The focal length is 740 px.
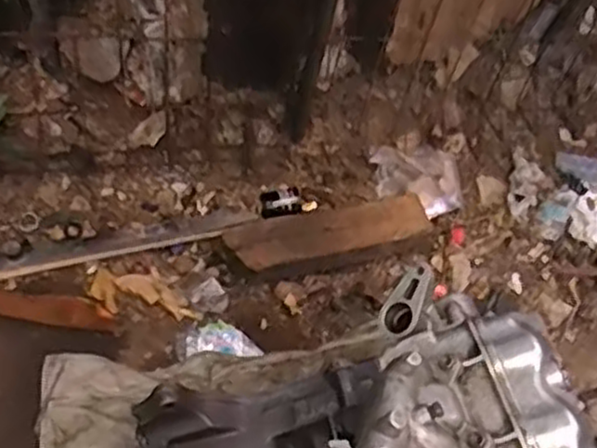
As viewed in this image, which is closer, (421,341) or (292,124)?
(421,341)

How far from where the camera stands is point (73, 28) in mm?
1353

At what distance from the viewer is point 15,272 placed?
4.677 ft

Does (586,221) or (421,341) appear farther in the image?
(586,221)

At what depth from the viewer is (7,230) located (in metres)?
1.471

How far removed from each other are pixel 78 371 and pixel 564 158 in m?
1.319

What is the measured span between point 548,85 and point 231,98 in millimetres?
717

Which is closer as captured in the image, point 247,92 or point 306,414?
point 306,414

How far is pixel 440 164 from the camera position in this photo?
5.416ft

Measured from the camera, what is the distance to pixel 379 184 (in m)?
1.646

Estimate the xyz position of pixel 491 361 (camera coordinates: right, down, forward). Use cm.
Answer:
(16.7, 11.9, 64.5)

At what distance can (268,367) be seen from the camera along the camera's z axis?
2.982ft

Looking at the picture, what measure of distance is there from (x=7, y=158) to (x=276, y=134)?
56.6 centimetres

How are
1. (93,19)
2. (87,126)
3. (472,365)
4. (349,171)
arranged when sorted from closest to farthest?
1. (472,365)
2. (93,19)
3. (87,126)
4. (349,171)

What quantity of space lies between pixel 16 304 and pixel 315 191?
2.219 feet

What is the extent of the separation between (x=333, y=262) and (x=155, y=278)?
38.7 centimetres

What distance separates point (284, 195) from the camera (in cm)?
158.6

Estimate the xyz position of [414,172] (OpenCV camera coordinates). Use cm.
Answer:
(25.9, -11.5, 165.6)

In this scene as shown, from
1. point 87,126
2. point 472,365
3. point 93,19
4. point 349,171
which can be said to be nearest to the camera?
point 472,365

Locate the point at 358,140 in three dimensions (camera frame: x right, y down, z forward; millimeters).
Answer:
(135, -186, 1655)

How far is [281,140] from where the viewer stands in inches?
63.25

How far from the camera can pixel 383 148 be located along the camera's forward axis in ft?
5.403

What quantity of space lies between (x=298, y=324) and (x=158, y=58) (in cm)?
60.9
